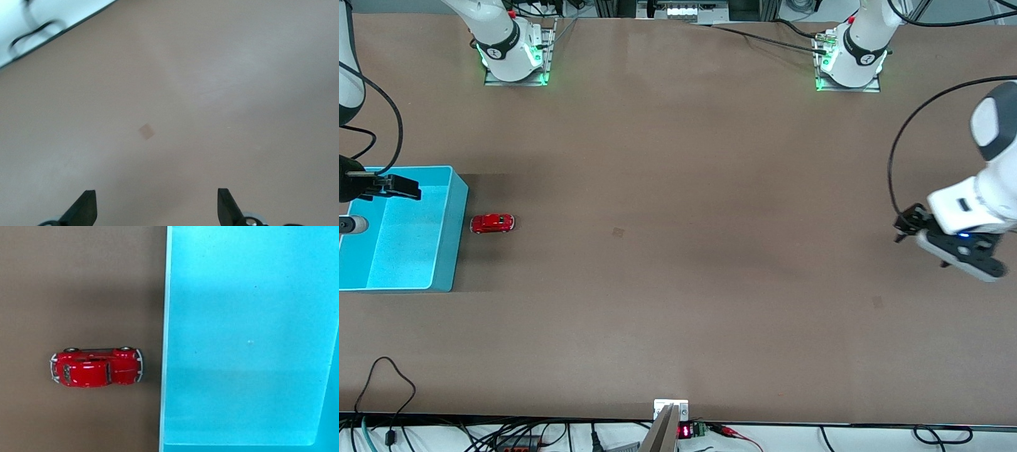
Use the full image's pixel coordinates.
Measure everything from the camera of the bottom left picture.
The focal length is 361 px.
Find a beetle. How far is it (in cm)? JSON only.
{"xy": [96, 368], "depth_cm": 42.8}
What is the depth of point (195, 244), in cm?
42.1
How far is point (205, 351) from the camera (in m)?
0.463
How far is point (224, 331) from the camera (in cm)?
45.5
